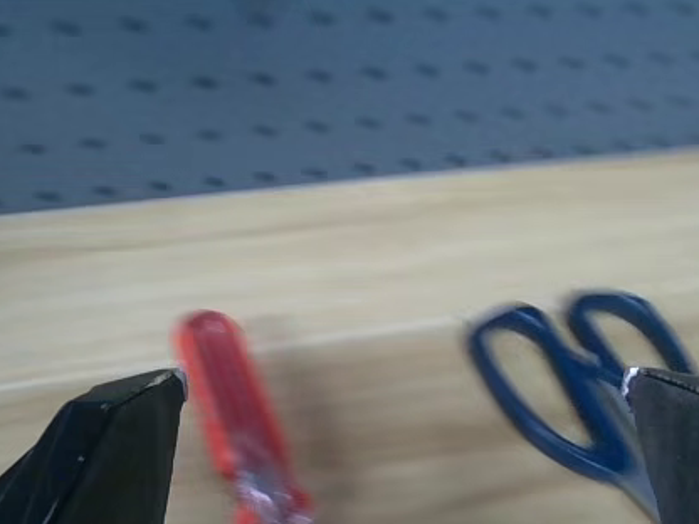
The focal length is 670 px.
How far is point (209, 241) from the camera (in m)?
0.285
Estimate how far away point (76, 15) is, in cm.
23.6
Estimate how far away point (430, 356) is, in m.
0.252
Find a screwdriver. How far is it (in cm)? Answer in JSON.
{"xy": [237, 424], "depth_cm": 20.7}
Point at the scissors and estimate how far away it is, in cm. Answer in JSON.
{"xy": [573, 385], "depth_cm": 24.3}
